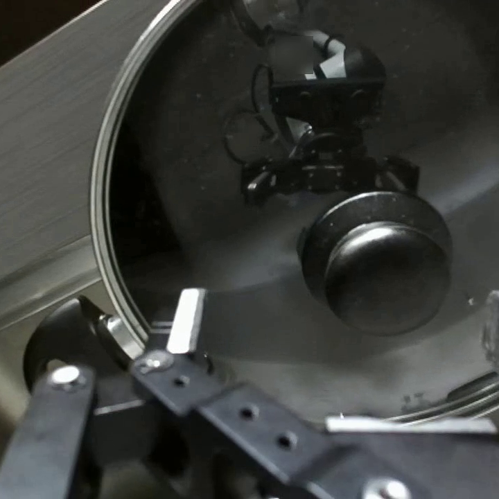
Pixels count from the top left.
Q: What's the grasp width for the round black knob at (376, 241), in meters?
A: 0.054 meters
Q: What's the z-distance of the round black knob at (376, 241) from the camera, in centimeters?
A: 18.0 centimeters
